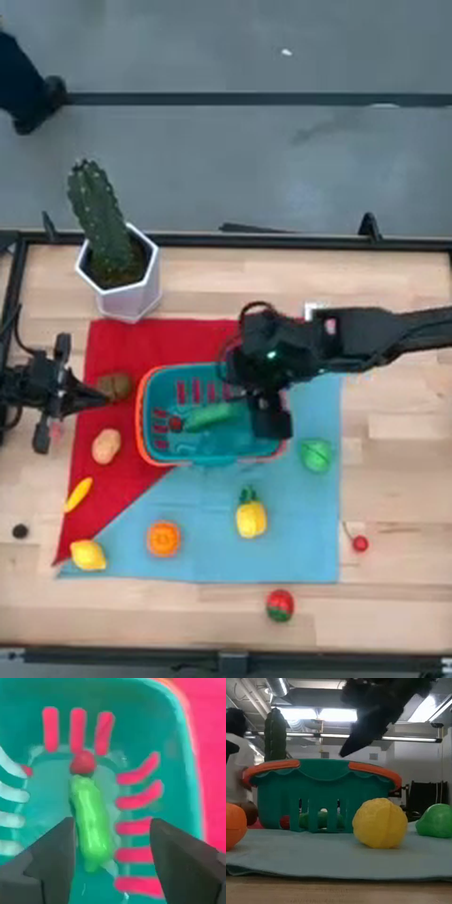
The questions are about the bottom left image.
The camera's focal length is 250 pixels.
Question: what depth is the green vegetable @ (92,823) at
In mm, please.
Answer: 220 millimetres

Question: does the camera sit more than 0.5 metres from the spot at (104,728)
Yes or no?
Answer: no

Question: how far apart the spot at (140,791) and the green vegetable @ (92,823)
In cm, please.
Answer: 6.0 centimetres

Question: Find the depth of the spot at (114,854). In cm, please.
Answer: 24.0 centimetres

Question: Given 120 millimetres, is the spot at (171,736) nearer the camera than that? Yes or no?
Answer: no

